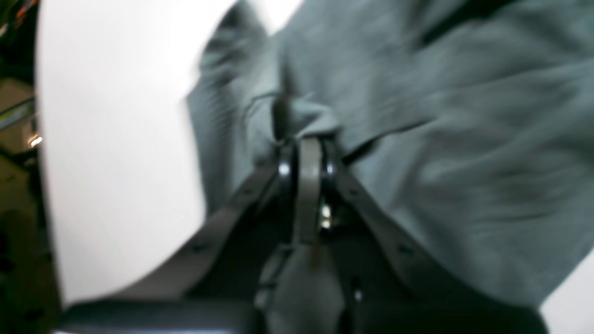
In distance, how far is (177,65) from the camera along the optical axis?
8.46 inches

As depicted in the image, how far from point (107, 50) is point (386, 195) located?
0.29m

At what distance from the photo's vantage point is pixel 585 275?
12.6cm

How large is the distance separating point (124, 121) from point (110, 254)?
0.13m

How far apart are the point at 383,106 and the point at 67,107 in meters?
0.31

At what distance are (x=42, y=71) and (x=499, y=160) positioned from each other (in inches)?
17.09

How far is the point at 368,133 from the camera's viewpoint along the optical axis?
150mm

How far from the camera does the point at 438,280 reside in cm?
5.5

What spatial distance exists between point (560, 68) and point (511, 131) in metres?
0.04

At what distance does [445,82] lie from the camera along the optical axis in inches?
5.71

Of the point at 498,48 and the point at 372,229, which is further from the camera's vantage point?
the point at 498,48

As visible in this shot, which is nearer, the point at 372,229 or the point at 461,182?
the point at 372,229

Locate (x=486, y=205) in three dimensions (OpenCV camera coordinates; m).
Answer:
(0.103, 0.020, 0.140)

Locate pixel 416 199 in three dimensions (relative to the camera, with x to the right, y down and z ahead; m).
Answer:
(0.067, 0.017, 0.147)

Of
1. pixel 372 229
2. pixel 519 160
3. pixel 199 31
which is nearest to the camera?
pixel 372 229

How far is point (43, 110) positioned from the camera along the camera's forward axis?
0.892 ft

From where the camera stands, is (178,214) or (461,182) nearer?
(461,182)

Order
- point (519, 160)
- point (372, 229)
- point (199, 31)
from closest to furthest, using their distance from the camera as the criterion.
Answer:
point (372, 229)
point (519, 160)
point (199, 31)

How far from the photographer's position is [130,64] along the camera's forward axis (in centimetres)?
23.2

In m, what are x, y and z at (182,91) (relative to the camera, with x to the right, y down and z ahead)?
(-0.101, -0.066, 0.212)

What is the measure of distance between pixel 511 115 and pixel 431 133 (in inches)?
1.66

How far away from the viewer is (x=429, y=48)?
0.15m

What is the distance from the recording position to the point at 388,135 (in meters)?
0.15
